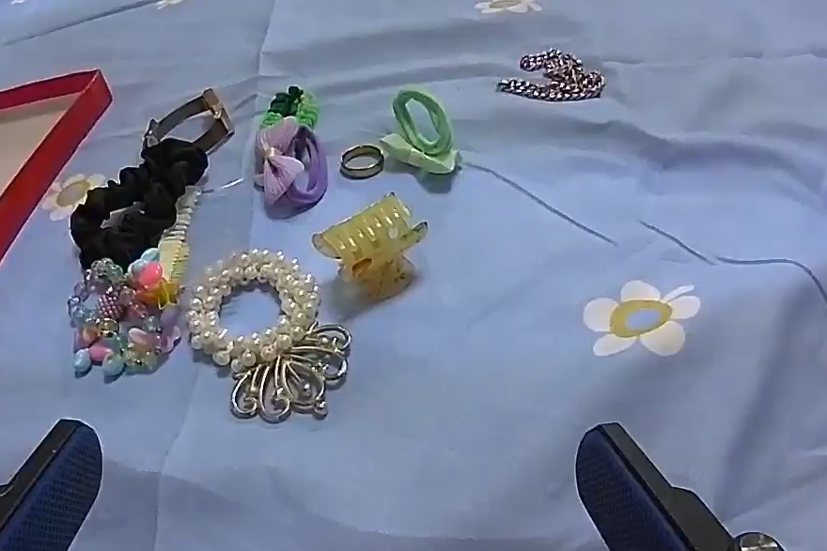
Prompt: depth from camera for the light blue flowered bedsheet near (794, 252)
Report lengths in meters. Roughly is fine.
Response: 0.19m

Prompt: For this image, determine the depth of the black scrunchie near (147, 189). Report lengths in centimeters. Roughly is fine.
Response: 30cm

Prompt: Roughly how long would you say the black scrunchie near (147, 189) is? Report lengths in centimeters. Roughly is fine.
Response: 9cm

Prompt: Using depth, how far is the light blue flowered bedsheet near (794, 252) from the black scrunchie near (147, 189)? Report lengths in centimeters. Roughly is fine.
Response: 32cm

